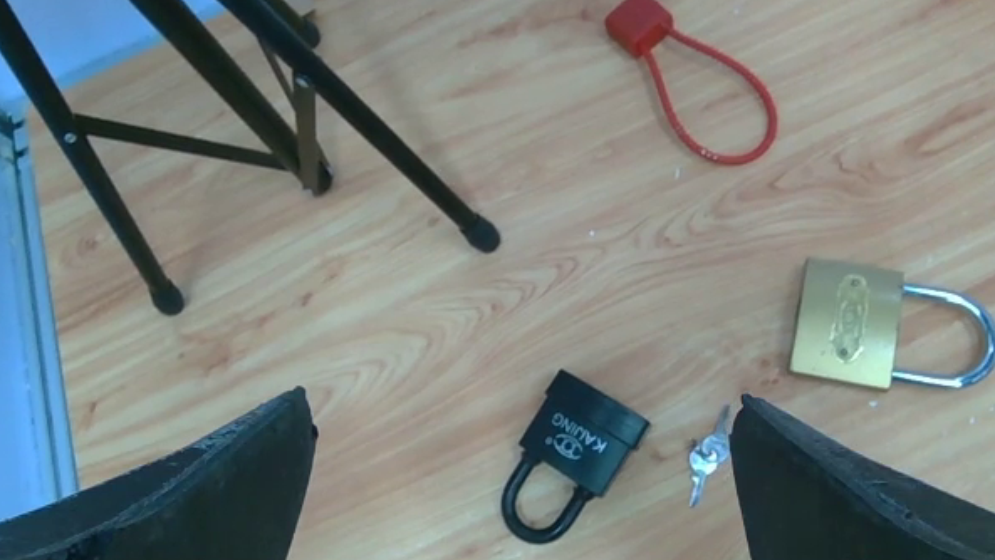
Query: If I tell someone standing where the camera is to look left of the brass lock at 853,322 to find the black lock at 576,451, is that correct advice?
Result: yes
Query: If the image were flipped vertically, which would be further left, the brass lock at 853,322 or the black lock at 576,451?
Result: the black lock
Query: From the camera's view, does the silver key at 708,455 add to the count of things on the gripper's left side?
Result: no
